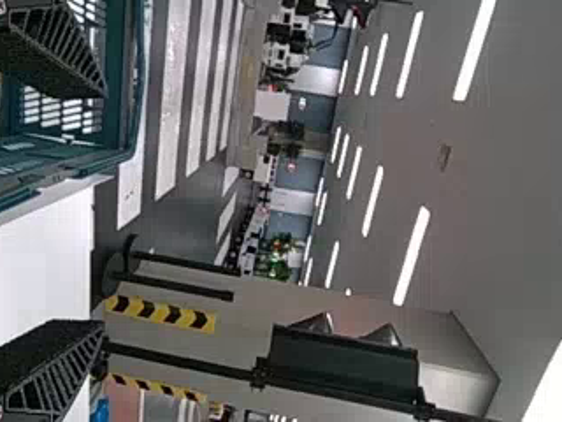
Input: What's the camera's distance to the point at x=357, y=262?
Output: 23.3 feet.
Input: Which object, the point at x=130, y=370 or the point at x=369, y=111, has more distance to the camera?
Output: The point at x=369, y=111.
Input: Who's farther from the camera here, the point at x=550, y=278 or the point at x=341, y=324?
Output: The point at x=341, y=324.
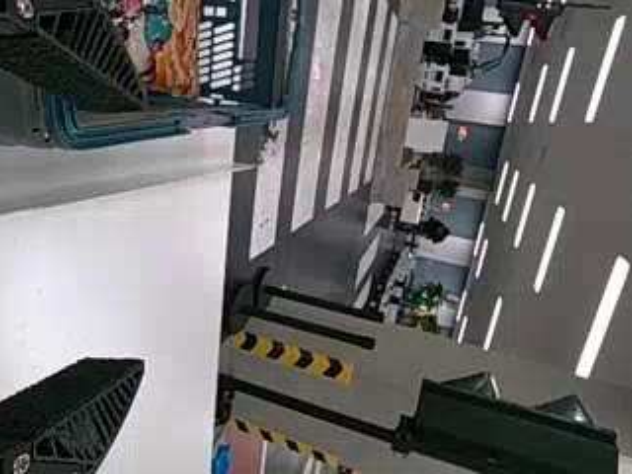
Input: What's the camera's distance to the point at x=591, y=52?
Output: 20.8 feet.
Input: Which object, the point at x=328, y=247 or the point at x=498, y=277, has more distance to the camera?
Output: The point at x=498, y=277.
Input: Who's farther from the camera here, the point at x=627, y=267 or the point at x=435, y=295?
Output: The point at x=435, y=295.
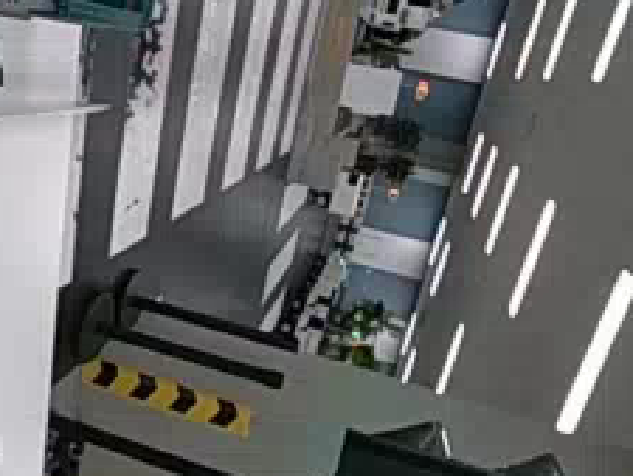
Input: What's the camera's distance to the point at x=468, y=299?
Output: 30.5 feet.
Input: Which object, the point at x=32, y=97 or the point at x=544, y=373, has more distance to the camera?
Output: The point at x=544, y=373.
Input: Who's farther from the camera here, the point at x=195, y=409 or the point at x=15, y=426?
Output: The point at x=195, y=409.
